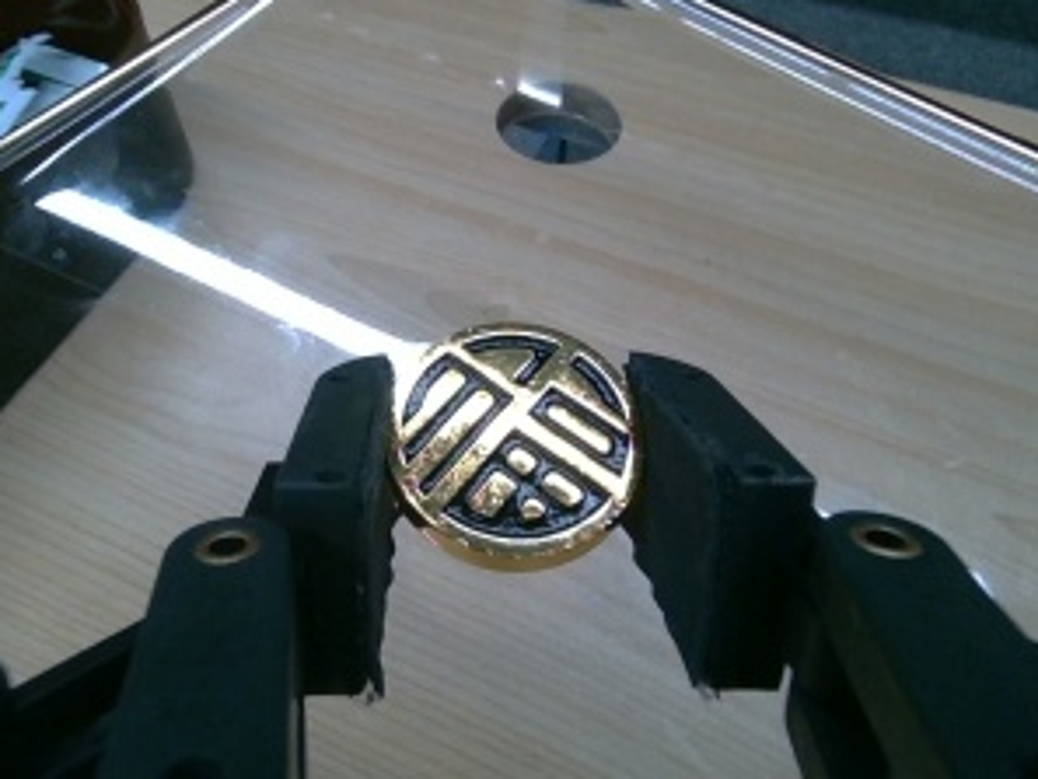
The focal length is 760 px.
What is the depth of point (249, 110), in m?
0.31
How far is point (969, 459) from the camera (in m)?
0.23
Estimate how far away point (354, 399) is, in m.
0.09
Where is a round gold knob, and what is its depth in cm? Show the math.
Location: (512, 455)
Opposite edges: (513, 326), (513, 567)
Size in the image = 567 - 326 = 241 px
True size ≈ 3.1 cm
Depth = focal length · true size / size in the image = 760 · 3.1 / 241 = 9.8 cm
